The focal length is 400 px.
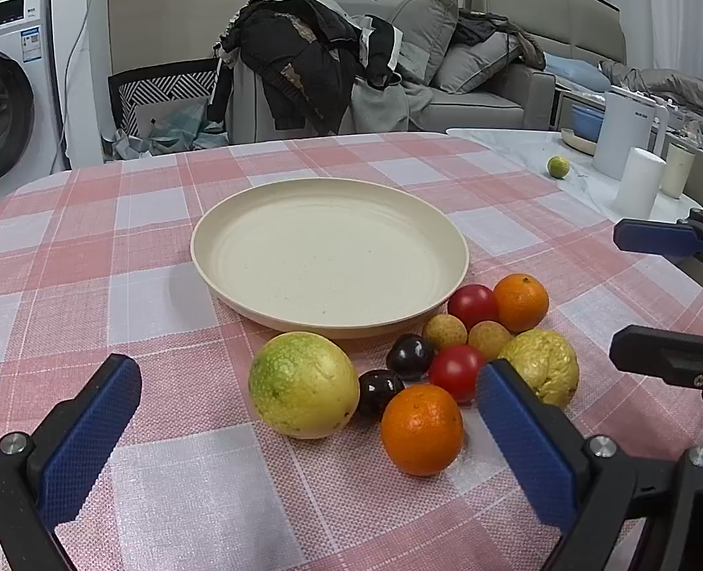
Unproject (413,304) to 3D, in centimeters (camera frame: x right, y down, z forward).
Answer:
(4.1, 1.3, 26.1)

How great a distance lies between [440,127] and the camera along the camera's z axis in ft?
4.439

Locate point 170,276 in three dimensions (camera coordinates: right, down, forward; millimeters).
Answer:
(-130, -5, 269)

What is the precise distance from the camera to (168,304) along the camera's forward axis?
9.62 inches

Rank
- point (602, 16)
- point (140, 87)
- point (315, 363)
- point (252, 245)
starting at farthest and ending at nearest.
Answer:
1. point (602, 16)
2. point (140, 87)
3. point (252, 245)
4. point (315, 363)

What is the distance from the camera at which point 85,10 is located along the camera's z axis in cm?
81.4

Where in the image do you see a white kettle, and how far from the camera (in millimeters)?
(621,133), 772 millimeters

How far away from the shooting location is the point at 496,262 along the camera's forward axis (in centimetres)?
31.7

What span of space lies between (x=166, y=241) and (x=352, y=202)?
167 millimetres

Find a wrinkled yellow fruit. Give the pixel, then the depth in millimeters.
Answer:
[544,365], 169 millimeters

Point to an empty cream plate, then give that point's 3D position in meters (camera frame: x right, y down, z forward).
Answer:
(328, 254), at (-0.017, -0.023, 0.301)

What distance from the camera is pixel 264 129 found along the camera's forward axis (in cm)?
109.0

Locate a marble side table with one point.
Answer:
(515, 153)

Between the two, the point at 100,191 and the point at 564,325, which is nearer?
the point at 564,325

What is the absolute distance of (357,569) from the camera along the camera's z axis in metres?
0.131

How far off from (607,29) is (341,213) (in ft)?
11.226

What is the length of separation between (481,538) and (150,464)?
0.150 metres

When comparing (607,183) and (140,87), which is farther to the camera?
(140,87)

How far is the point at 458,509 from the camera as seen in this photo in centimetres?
15.4

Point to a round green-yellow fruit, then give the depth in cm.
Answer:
(304, 385), 15.6 cm

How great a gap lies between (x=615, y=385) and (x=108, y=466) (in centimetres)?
28.8

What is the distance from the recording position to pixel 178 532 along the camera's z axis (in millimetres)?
132
